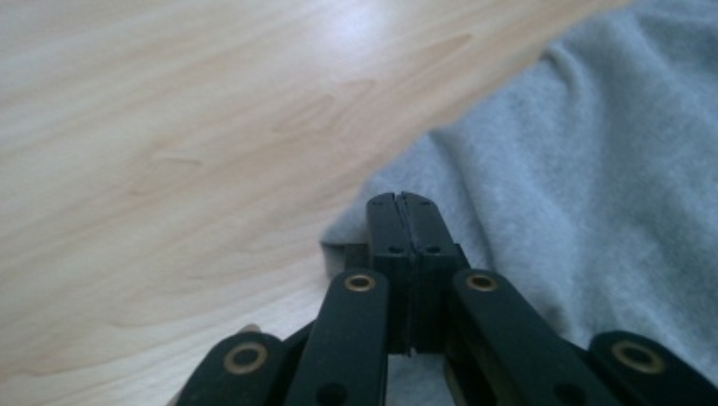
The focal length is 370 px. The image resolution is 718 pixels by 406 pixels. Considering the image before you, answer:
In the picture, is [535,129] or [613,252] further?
[535,129]

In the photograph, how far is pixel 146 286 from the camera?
144 mm

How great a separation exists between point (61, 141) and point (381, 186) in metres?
0.15

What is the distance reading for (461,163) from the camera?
0.17 meters

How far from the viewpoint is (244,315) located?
0.462ft

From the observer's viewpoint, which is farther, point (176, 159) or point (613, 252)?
point (176, 159)

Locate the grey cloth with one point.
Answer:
[591, 195]

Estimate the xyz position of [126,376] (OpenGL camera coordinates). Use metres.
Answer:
(-0.083, -0.062, -0.129)

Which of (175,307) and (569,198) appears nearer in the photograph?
(175,307)

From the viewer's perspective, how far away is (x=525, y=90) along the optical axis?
192 millimetres

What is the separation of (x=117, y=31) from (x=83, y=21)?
0.02 meters

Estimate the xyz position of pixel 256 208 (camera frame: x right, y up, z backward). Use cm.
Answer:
(-4.5, -0.3, -16.2)

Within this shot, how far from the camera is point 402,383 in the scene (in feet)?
0.37

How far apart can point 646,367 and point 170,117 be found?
19.9 centimetres

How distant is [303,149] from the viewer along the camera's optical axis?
6.97 inches

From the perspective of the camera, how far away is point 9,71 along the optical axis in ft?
0.63

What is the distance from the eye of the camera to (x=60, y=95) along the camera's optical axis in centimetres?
18.5

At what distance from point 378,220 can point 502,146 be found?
0.341 ft
